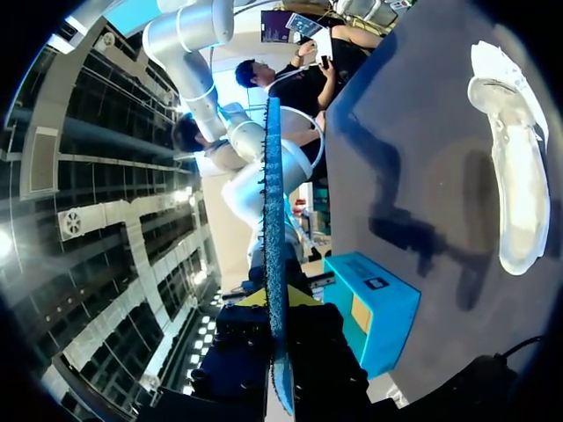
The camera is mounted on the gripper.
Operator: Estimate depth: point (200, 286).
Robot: Approx. 5.86 meters
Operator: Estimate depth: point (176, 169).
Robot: Approx. 5.10 meters
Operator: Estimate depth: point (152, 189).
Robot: Approx. 4.06 meters
